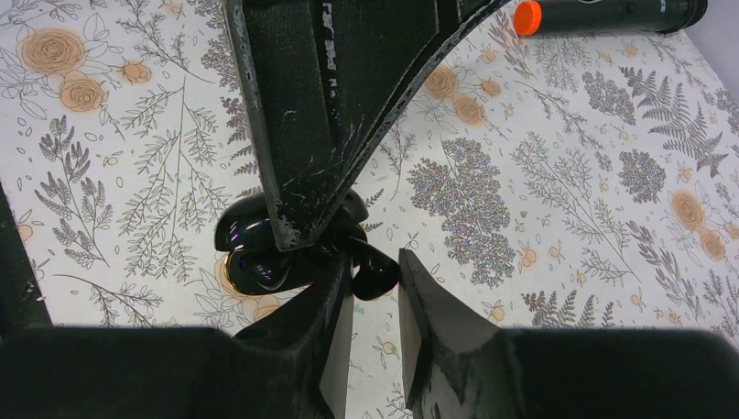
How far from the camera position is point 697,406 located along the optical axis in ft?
0.094

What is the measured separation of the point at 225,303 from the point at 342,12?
21.7 centimetres

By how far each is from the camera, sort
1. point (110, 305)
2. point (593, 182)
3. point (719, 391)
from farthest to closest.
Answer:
point (593, 182), point (110, 305), point (719, 391)

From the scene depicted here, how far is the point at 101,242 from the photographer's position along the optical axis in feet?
0.852

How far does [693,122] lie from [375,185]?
1.280ft

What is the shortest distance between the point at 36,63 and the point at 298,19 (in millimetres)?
292

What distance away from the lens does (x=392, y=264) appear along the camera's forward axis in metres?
0.137

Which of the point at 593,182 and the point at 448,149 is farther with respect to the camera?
the point at 593,182

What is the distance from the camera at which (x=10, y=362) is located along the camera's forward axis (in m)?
0.032

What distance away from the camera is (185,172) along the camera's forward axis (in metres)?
0.286

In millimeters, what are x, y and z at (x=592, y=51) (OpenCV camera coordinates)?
(248, -175, 432)

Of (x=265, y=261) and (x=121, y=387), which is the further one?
(x=265, y=261)

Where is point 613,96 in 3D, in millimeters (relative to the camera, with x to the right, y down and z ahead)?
(262, -121, 418)

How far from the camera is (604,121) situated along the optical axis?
404 mm

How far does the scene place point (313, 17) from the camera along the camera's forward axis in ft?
0.338

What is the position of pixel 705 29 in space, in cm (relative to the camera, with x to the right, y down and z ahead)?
(41.1, -22.0, 47.2)

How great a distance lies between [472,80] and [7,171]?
36.8 cm

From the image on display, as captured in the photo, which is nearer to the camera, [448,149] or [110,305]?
[110,305]

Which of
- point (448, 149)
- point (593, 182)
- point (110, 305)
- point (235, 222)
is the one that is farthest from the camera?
point (593, 182)

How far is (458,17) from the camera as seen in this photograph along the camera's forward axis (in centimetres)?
10.9

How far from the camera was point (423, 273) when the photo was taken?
0.381 ft

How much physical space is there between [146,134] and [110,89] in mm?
45

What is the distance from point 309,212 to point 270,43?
0.159 ft
